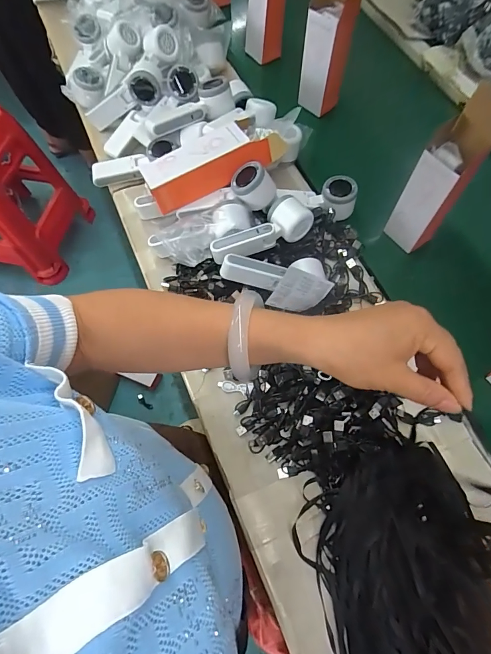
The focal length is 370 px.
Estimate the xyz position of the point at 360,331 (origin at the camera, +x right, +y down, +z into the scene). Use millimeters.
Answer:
(80, 3, 261)

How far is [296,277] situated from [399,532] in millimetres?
354

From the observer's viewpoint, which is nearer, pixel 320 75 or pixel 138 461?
pixel 138 461

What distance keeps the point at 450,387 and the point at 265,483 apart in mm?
310

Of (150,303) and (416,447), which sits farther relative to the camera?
(416,447)

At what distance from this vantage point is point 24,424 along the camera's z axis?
208mm

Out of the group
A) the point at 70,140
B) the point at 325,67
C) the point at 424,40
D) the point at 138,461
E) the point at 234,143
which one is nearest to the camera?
the point at 138,461

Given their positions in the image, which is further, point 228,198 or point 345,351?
point 228,198

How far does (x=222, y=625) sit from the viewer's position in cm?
22.4

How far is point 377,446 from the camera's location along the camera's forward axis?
0.480 m

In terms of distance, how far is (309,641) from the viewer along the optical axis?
0.436 metres

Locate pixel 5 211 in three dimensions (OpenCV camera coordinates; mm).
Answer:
(-735, -353, 1145)

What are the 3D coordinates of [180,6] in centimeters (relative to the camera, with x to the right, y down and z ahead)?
(-12.9, -63.3, 73.9)

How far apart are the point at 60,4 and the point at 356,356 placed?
1122 mm

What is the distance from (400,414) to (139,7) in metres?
0.868

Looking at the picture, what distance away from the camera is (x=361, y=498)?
464 millimetres

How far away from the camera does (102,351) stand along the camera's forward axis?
310 mm

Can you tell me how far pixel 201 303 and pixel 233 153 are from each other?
1.207 feet

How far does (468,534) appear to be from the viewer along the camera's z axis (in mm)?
446

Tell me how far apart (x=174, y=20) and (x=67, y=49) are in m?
0.388

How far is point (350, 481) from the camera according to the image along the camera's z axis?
1.560 ft

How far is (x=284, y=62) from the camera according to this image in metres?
1.279

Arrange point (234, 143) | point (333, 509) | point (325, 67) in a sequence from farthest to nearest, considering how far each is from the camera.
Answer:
point (325, 67) → point (234, 143) → point (333, 509)
